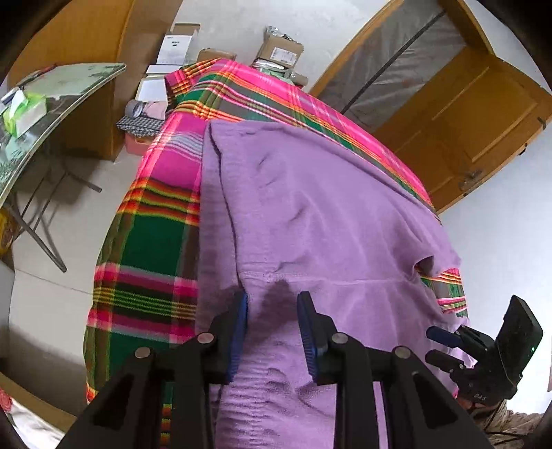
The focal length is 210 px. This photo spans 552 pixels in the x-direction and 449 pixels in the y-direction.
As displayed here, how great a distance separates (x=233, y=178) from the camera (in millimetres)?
155

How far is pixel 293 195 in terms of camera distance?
18.1cm

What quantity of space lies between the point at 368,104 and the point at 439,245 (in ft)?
5.238

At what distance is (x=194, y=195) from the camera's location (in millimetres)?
146

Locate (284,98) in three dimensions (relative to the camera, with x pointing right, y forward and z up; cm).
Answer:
(1.9, 31.8, 25.7)

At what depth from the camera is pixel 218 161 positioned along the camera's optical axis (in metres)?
0.161

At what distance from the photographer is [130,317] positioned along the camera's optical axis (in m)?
0.092

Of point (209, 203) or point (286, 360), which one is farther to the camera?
point (209, 203)

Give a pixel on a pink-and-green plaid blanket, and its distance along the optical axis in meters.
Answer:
[152,242], 0.116 meters

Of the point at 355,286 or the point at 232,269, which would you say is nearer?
the point at 232,269

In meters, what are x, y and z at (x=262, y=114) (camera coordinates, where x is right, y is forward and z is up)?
(-0.015, 0.250, 0.172)

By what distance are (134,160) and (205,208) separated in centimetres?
106.9

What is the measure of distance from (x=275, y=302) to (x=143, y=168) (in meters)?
0.138

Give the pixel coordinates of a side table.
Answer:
[86,78]

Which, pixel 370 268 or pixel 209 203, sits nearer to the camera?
pixel 209 203

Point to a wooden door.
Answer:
[466, 114]

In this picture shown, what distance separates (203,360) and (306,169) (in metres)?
0.196

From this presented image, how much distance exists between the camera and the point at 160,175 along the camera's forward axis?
5.38 inches

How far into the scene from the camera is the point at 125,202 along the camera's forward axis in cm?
11.8

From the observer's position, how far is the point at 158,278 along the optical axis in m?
0.110
